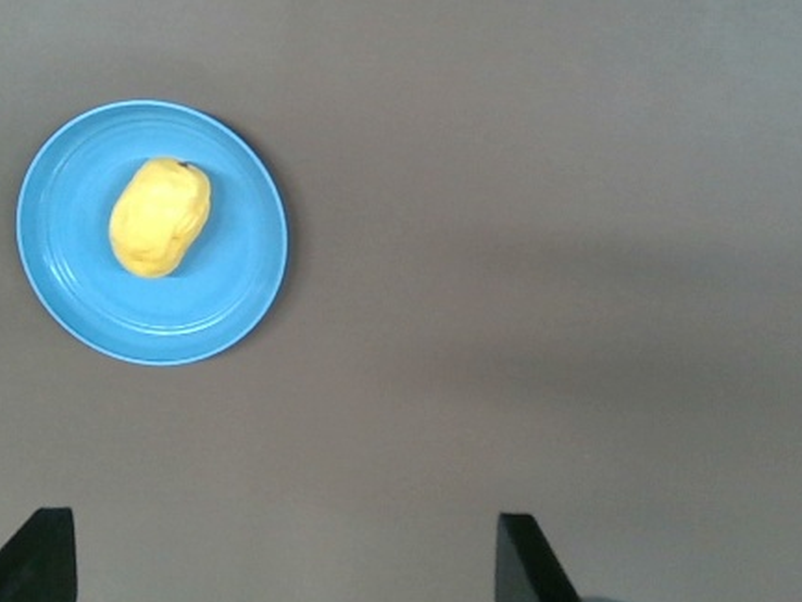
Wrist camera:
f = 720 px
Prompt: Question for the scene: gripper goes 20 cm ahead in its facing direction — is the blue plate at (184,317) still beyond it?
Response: yes

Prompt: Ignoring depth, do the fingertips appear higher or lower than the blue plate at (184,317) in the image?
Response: lower

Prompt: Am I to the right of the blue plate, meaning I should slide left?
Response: yes

